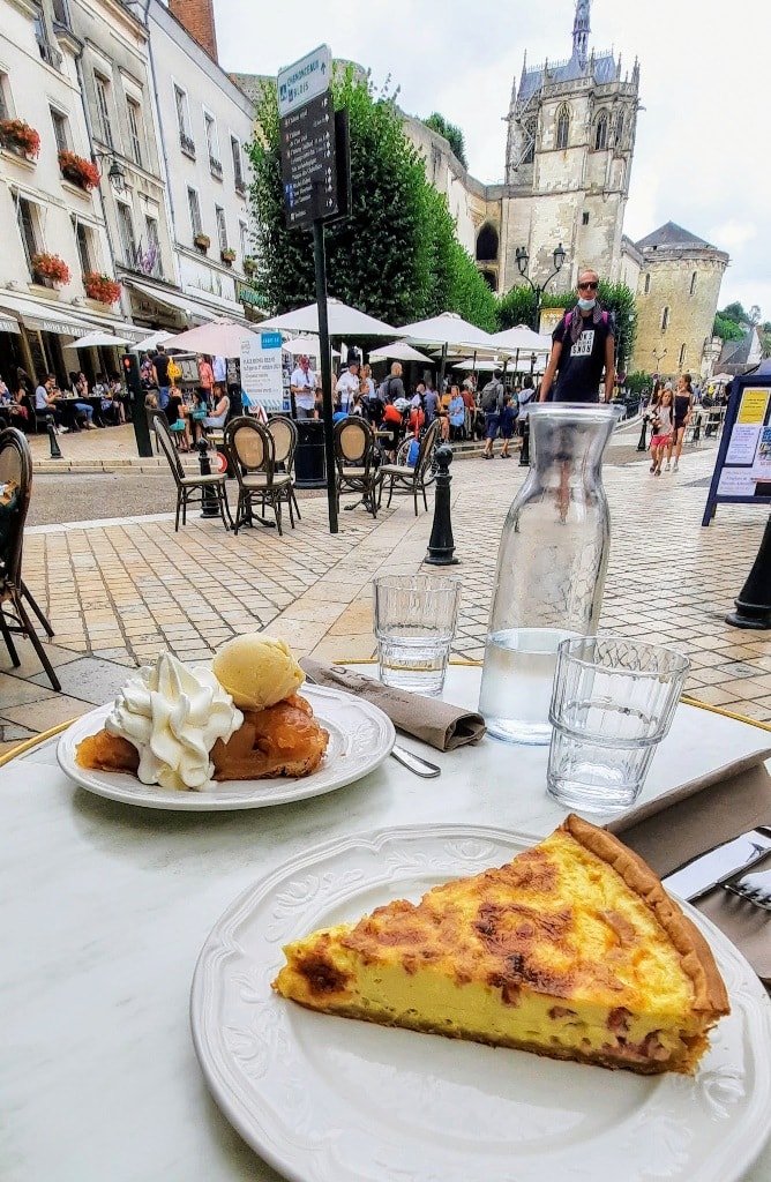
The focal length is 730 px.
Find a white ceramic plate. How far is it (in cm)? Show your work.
Position in the image: (334, 773)
Edge pixels: (76, 783), (393, 742)
Span in the image = √((393 - 76)² + (783 - 742)²) = 320 px
Physical span ≈ 17.4 cm
Distance = focal length · physical span / span in the image = 730 · 17.4 / 320 = 39.7 cm
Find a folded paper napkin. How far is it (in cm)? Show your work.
Position in the image: (403, 707)
Edge pixels: (299, 661), (479, 738)
Span in the image = √((479 - 299)² + (738 - 661)²) = 196 px
Physical span ≈ 12.0 cm
Distance = focal length · physical span / span in the image = 730 · 12.0 / 196 = 44.7 cm
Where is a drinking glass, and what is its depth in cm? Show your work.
Position in the image: (608, 719)
Edge pixels: (582, 810), (634, 641)
Span in the image = √((634 - 582)² + (810 - 641)²) = 177 px
Physical span ≈ 9.7 cm
Distance = focal length · physical span / span in the image = 730 · 9.7 / 177 = 40.0 cm
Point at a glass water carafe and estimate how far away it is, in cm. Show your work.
Position in the image: (547, 569)
Edge pixels: (510, 741), (581, 405)
Span in the image = √((581 - 510)² + (741 - 405)²) = 343 px
Physical span ≈ 21.3 cm
Distance = focal length · physical span / span in the image = 730 · 21.3 / 343 = 45.3 cm
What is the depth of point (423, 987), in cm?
28.0
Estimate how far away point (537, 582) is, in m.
0.46
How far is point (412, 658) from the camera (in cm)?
52.0
